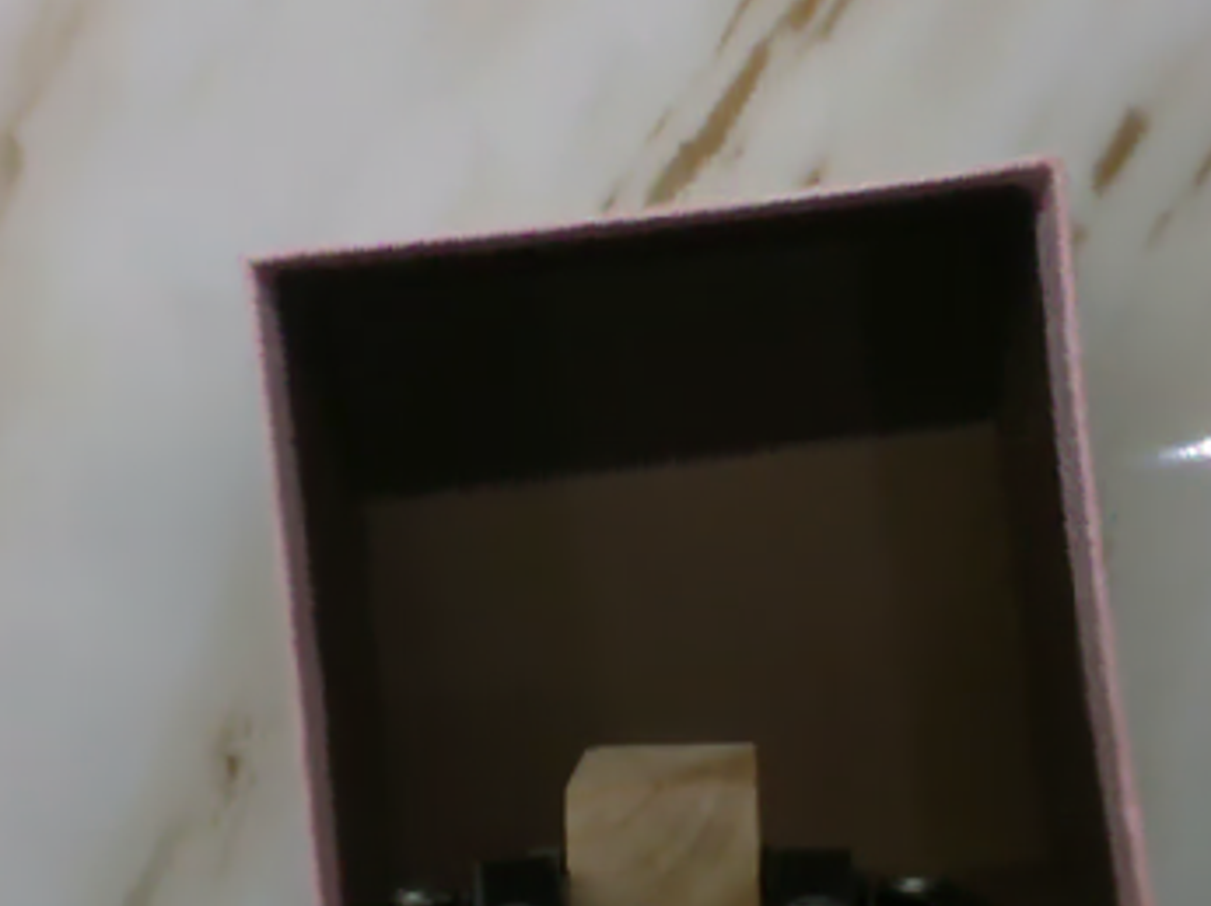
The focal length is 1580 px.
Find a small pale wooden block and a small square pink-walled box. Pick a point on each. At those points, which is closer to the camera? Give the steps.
Small pale wooden block: pixel (663, 802), depth ≈ 14.6 cm
Small square pink-walled box: pixel (687, 487), depth ≈ 34.2 cm
Comparison: 14.6 < 34.2
Closer to the camera: small pale wooden block
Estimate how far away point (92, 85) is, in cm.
34.2
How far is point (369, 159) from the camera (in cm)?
34.3
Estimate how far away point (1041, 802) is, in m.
0.341
